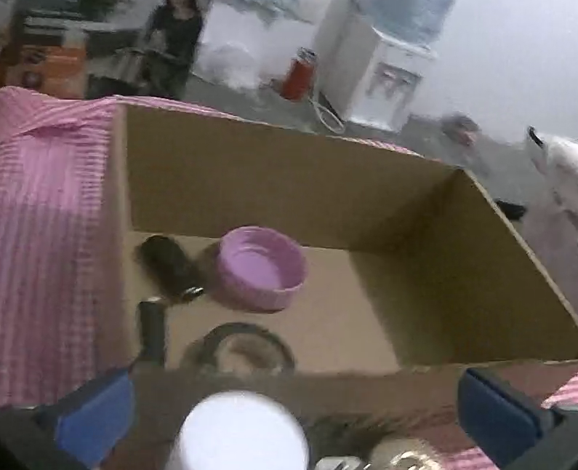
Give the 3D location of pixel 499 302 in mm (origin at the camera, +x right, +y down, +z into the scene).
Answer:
(172, 55, 421)

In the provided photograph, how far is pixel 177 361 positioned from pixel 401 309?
0.719ft

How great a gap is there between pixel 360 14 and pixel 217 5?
532 mm

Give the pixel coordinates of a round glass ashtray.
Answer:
[238,352]

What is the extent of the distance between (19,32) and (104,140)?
30.32 inches

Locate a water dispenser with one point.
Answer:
(386,65)

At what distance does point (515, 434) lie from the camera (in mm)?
97

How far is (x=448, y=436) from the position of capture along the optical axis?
35.5 centimetres

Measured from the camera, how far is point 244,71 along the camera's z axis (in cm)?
189.4

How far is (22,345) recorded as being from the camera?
1.044 feet

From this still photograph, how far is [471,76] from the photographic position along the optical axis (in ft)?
7.392

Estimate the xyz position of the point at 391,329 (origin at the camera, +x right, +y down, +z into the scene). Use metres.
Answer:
(0.089, 0.081, 0.460)

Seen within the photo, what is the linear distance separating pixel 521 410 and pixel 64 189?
42.8cm

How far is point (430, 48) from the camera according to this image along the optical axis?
1891 mm

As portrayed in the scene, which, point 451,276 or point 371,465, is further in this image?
point 451,276

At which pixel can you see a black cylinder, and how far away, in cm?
(171, 265), 40.5 cm

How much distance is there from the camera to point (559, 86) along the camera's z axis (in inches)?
93.80

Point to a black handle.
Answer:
(151,330)

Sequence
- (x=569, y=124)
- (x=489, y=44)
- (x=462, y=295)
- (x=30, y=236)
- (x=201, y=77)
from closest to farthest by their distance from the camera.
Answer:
(x=30, y=236), (x=462, y=295), (x=201, y=77), (x=489, y=44), (x=569, y=124)

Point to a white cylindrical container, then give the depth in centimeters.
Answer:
(237, 461), 20.4 centimeters

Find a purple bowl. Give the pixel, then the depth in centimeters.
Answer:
(262, 268), 44.6 centimeters

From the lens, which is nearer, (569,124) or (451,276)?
(451,276)

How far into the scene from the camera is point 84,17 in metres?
1.087
